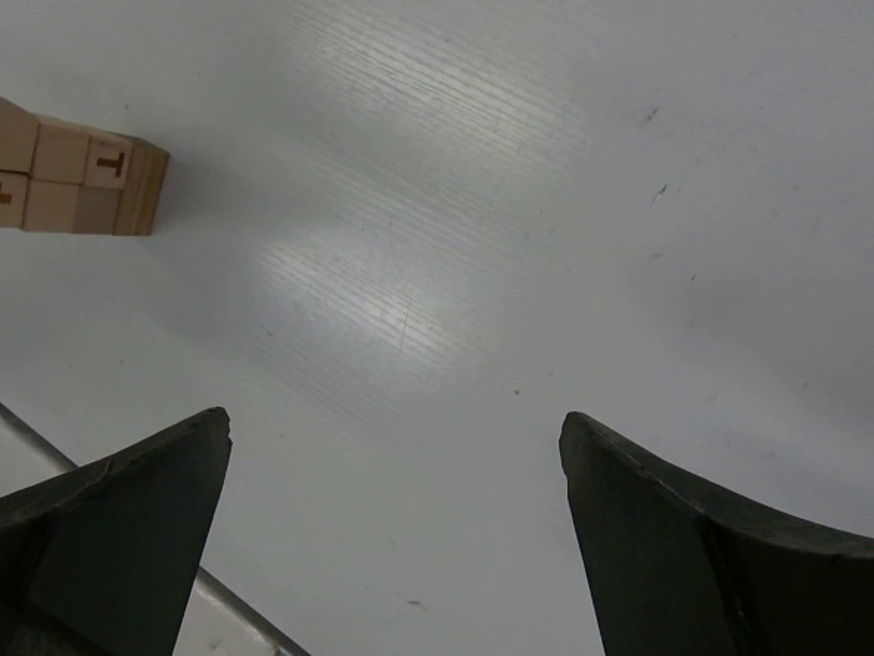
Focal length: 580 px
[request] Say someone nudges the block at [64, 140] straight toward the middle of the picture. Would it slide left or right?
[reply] right
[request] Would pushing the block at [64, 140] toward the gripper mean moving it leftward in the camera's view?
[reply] no
